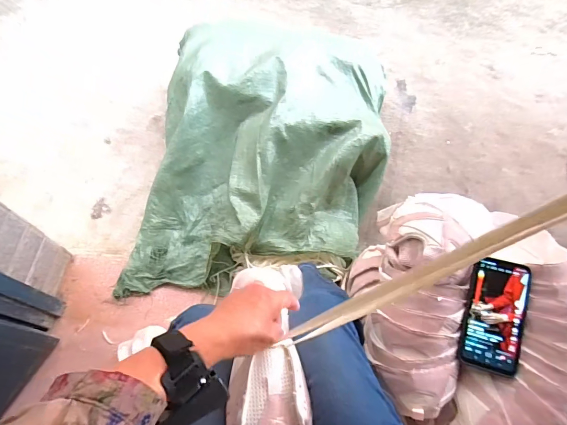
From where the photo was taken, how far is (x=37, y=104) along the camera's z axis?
4.756 ft

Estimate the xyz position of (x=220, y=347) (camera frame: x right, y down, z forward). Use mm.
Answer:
(-58, 123, 309)

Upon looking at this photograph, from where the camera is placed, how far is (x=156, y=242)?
3.133ft

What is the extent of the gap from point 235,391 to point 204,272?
53.7 centimetres

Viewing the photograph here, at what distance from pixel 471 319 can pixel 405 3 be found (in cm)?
195.5

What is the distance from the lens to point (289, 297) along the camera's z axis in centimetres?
38.9

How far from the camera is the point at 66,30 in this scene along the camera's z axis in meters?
1.789

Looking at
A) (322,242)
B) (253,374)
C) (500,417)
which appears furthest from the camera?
(322,242)

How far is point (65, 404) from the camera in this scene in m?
0.235

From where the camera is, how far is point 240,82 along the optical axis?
998 millimetres

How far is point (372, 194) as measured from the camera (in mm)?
988

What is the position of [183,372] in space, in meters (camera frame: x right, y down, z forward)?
(-0.084, 0.134, 0.283)

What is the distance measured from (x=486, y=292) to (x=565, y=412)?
190 millimetres

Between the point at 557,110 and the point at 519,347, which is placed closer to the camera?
the point at 519,347

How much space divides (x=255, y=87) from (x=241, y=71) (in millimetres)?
72

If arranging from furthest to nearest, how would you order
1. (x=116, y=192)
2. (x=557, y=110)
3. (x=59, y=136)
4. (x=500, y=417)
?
(x=557, y=110) → (x=59, y=136) → (x=116, y=192) → (x=500, y=417)

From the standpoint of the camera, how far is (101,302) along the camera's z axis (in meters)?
0.913

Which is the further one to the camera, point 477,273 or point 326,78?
point 326,78

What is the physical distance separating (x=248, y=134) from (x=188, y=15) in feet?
4.138

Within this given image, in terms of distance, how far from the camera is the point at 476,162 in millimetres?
1233

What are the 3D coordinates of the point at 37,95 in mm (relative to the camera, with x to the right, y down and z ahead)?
(-1082, -517, 1495)

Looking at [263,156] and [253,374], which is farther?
[263,156]

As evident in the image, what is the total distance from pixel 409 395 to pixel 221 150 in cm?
78.7
